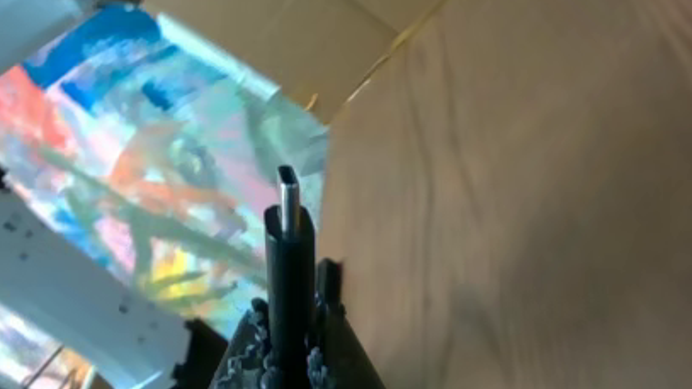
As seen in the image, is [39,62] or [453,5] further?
[39,62]

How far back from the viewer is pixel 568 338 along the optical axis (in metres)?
0.37

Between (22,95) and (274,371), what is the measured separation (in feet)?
3.49

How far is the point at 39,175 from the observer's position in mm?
1074

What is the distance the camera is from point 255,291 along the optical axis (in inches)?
50.82

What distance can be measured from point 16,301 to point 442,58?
0.55 meters

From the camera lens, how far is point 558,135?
46.3 cm

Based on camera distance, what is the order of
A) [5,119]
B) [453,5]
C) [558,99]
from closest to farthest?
1. [558,99]
2. [453,5]
3. [5,119]

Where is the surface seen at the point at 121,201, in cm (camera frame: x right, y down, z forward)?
(-47.3, 1.5, 111.9)

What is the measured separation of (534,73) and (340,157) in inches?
13.77

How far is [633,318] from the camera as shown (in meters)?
0.34

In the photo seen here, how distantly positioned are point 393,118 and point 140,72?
1.533ft

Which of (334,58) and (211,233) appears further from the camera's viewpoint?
(211,233)

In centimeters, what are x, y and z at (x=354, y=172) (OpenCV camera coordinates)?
(1.0, -3.1, 75.3)

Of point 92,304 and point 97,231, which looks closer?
point 92,304

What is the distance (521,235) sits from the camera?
442mm

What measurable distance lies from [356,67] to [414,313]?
484 mm

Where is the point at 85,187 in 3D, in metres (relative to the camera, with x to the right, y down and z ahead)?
(-0.543, -0.013, 1.097)

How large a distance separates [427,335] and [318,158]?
1.956 feet

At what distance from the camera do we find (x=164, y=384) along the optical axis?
0.43 meters

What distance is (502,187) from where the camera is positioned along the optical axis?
0.49 m

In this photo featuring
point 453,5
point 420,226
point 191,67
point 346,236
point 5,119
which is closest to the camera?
point 420,226

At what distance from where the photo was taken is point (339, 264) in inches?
26.03
